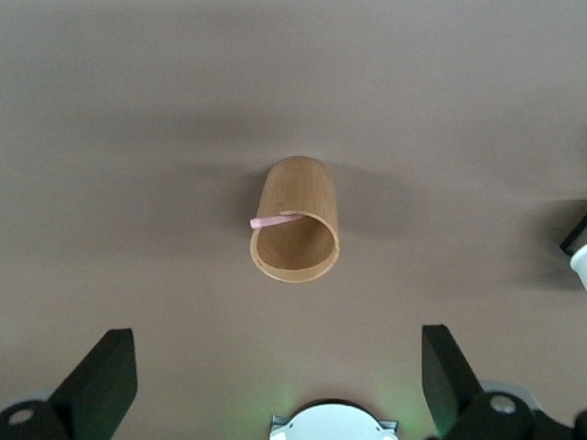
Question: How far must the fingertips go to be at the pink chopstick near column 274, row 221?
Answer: 27.5 cm.

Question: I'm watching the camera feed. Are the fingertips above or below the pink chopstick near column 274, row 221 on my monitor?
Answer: Below.

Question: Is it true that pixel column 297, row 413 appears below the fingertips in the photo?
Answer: Yes.

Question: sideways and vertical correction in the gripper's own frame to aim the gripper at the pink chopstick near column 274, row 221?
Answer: Left by 2.1 cm; down by 3.1 cm.

